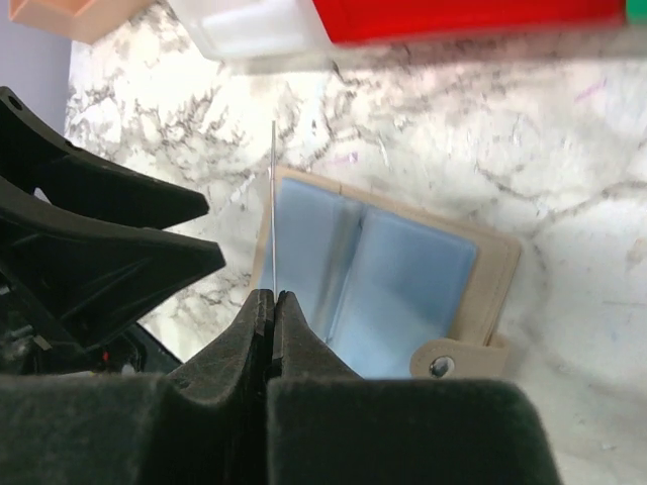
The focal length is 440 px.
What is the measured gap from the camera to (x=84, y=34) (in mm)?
503

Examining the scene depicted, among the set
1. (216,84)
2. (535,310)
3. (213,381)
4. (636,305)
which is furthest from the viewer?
(216,84)

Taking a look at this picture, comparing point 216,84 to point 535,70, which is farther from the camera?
point 216,84

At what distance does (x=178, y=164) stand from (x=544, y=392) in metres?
0.321

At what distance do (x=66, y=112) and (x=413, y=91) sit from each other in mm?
574

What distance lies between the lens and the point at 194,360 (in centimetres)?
8.5

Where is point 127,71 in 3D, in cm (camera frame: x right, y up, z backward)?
(-21.1, 18.4, -45.6)

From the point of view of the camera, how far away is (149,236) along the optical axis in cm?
19.6

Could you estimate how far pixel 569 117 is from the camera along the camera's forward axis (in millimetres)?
175

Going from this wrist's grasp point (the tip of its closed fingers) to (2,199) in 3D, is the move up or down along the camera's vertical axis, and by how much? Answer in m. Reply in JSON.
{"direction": "up", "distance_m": 0.035}

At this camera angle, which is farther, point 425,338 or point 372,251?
point 372,251

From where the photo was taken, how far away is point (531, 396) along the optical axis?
182 mm

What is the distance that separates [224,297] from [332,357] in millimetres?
253

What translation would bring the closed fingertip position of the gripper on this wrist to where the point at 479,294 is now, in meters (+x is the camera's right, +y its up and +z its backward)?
(0.083, -0.003, -0.046)

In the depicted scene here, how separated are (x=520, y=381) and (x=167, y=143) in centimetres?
34.0

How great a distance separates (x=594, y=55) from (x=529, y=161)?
4.3cm

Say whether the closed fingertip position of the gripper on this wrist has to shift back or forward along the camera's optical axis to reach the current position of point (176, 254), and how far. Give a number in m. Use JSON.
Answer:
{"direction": "forward", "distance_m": 0.055}

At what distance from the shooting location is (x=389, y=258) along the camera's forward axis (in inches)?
8.72

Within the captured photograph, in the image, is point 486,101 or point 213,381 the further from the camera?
point 486,101

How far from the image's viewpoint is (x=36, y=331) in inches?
7.23

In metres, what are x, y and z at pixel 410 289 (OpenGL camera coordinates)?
(0.041, -0.022, -0.213)

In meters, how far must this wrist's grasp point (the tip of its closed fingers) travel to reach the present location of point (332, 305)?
0.102

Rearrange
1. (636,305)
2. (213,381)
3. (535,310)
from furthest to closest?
1. (535,310)
2. (636,305)
3. (213,381)

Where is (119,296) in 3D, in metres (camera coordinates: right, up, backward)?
(-0.096, -0.026, -0.200)

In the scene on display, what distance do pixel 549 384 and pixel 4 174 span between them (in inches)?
10.08

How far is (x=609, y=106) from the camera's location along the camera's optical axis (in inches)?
6.53

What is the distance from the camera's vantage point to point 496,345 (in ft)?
0.628
